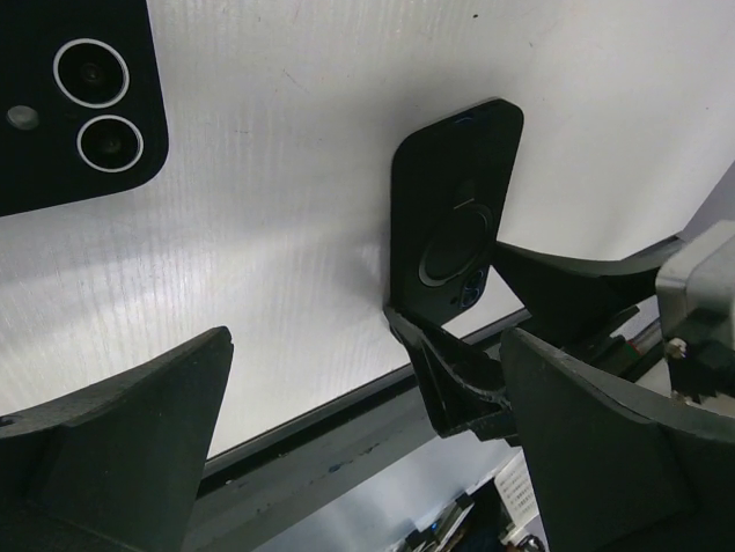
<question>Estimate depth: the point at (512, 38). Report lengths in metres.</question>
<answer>Roughly 0.199 m from the viewpoint.</answer>
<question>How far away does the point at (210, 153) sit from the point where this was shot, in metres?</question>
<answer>That's 0.147 m.</answer>
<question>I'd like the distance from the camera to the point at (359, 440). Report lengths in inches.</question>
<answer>14.6 in or so.</answer>
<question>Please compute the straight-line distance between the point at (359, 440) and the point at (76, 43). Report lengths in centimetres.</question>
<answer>About 33.4 cm, straight-line.</answer>
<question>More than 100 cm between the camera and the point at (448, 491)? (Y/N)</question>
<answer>N</answer>
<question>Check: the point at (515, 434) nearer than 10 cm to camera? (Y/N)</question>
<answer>N</answer>
